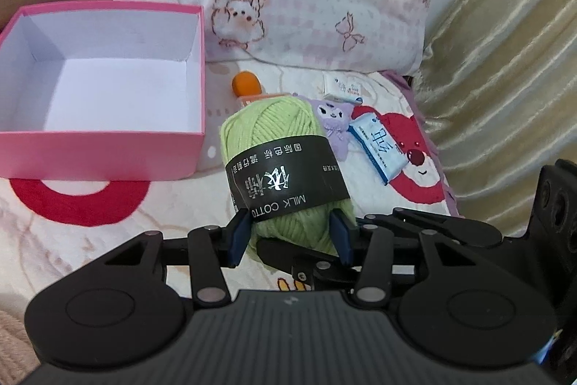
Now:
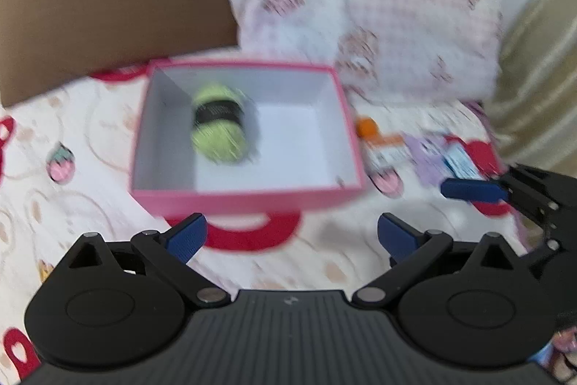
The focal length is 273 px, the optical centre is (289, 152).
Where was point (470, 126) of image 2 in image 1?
[388, 97]
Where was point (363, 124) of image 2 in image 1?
[239, 77]
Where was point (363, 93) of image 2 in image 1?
[247, 47]
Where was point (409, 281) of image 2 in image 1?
on the gripper
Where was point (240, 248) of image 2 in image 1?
[74, 217]
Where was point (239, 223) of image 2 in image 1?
[76, 188]
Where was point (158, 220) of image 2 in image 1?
[4, 181]
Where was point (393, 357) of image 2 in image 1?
on the gripper
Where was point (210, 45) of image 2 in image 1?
out of view
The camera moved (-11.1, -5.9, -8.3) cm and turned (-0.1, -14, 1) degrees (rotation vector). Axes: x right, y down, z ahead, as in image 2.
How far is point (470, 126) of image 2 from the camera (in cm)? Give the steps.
Same point in image 1: (388, 97)
Lens distortion: too large to triangulate
Depth by eye ≈ 57.7 cm
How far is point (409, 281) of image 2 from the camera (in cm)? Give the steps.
Same point in image 1: it moves with the camera, so can't triangulate
Depth by eye ≈ 6.3 cm
